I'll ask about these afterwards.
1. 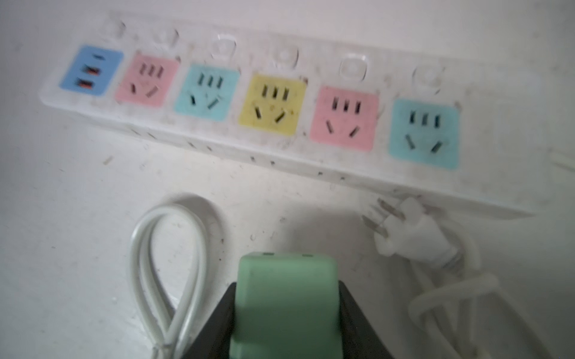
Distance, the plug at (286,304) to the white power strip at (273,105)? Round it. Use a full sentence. Between the plug at (286,304) and the white power strip at (273,105), the distance is 9 centimeters.
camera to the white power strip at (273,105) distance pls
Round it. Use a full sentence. The camera is separated from the white power strip at (273,105) by 12 centimeters.
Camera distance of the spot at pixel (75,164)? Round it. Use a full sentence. The z-distance from the camera to the spot at pixel (75,164) is 15 centimeters.
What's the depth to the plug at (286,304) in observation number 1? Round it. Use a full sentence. The camera sees the plug at (286,304) in observation number 1 at a depth of 7 centimeters.
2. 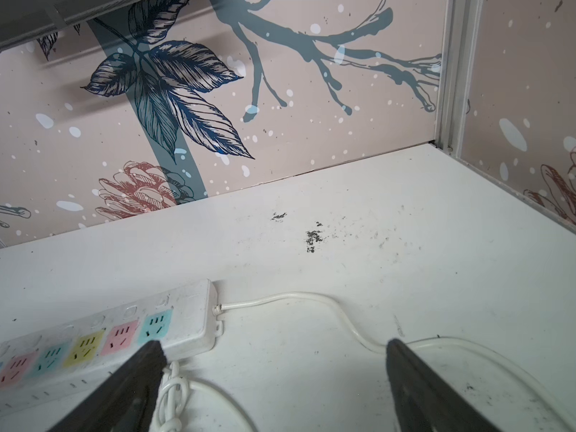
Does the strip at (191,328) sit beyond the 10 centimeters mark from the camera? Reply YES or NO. YES
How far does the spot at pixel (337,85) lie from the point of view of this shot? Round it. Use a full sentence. The distance between the lens and the spot at pixel (337,85) is 51 centimeters.
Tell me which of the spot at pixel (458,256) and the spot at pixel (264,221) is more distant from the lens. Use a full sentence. Depth comparison of the spot at pixel (458,256) and the spot at pixel (264,221): the farther is the spot at pixel (264,221).
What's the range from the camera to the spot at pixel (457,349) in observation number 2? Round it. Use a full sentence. The spot at pixel (457,349) in observation number 2 has a depth from the camera of 22 centimeters.
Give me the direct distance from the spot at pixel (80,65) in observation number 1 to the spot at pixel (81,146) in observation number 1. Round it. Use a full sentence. The spot at pixel (80,65) in observation number 1 and the spot at pixel (81,146) in observation number 1 sit about 6 centimeters from each other.
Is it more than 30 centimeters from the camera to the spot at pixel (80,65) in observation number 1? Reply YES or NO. NO
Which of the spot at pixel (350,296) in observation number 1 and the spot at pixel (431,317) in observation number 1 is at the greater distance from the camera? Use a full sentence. Of the pair the spot at pixel (350,296) in observation number 1 and the spot at pixel (431,317) in observation number 1, the one farther out is the spot at pixel (431,317) in observation number 1.
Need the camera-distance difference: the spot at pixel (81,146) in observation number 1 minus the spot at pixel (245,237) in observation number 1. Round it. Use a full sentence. The extra depth of the spot at pixel (81,146) in observation number 1 over the spot at pixel (245,237) in observation number 1 is 3 centimeters.
